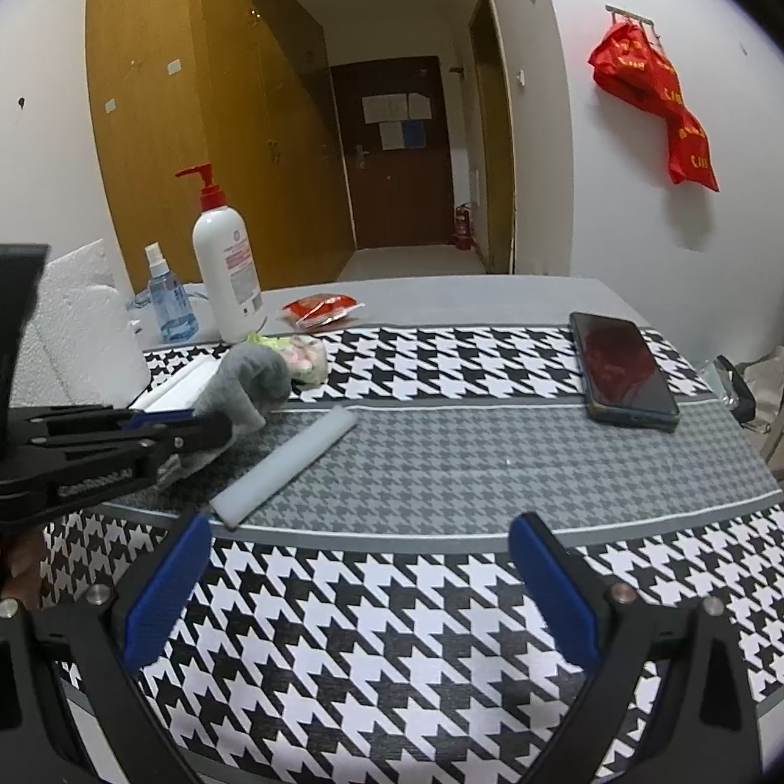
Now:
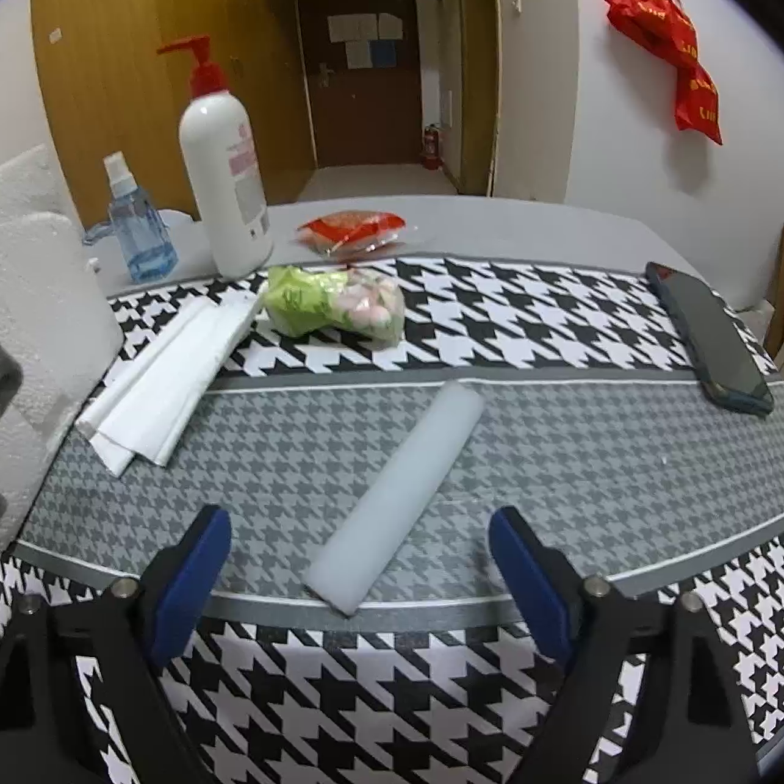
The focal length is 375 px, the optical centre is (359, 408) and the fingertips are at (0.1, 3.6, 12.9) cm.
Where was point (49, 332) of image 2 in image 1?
[98, 364]
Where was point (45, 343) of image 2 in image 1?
[95, 371]
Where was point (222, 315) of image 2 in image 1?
[214, 366]
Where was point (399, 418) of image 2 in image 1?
[301, 429]
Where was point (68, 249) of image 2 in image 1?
[116, 313]
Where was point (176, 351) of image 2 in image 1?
[179, 388]
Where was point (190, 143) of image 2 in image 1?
[199, 244]
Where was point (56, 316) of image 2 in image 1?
[104, 355]
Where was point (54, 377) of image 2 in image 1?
[100, 393]
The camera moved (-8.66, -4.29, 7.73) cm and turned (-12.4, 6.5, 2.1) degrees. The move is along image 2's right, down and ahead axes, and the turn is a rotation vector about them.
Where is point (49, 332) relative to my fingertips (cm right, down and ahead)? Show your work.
Same point in image 1: (98, 364)
Lens distortion: too large to triangulate
Depth by eye ≈ 15.7 cm
Right of the camera ≈ -17.8 cm
Down from the camera ≈ -4.3 cm
From the fingertips = (right, down, depth) - fingertips = (-17.8, -4.3, 15.7) - (0.1, 3.6, 12.9) = (-17.9, -7.9, 2.8) cm
Would the fingertips close on that exact spot? no
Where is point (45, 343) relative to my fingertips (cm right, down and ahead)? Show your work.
Same point in image 1: (95, 371)
Lens distortion: too large to triangulate
Depth by eye ≈ 15.5 cm
Right of the camera ≈ -17.9 cm
Down from the camera ≈ -3.7 cm
From the fingertips = (right, down, depth) - fingertips = (-17.9, -3.7, 15.5) - (0.1, 3.6, 12.9) = (-18.0, -7.3, 2.6) cm
Would the fingertips close on that exact spot? no
